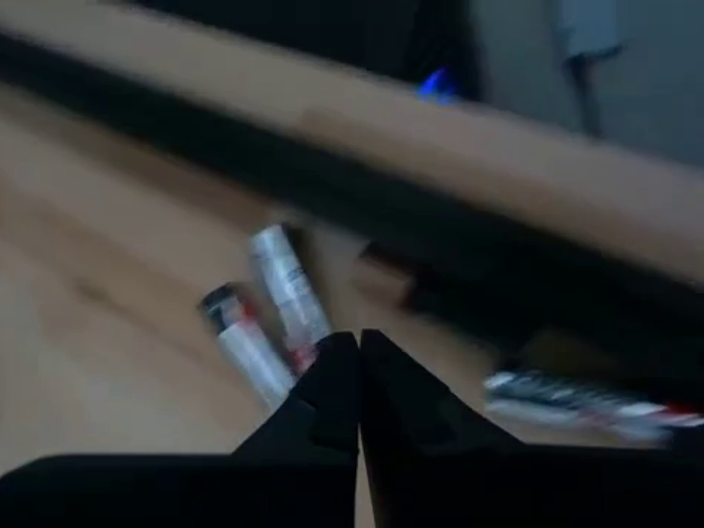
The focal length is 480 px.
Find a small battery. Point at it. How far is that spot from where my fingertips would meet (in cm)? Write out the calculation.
Where the fingertips would meet: at (345, 346), depth ~ 10.9 cm
Small battery: at (226, 308), depth ~ 14.9 cm
Forward = object depth - fingertip depth = 14.9 - 10.9 = 4.0 cm
Right of the fingertips ~ -3.3 cm
Down from the fingertips ~ -0.5 cm
Straight-line distance = sqrt(forward**2 + right**2 + down**2) = sqrt(4.0**2 + (-3.3)**2 + (-0.5)**2) = 5.2 cm
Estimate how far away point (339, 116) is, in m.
0.138
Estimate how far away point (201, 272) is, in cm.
16.7
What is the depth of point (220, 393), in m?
0.165
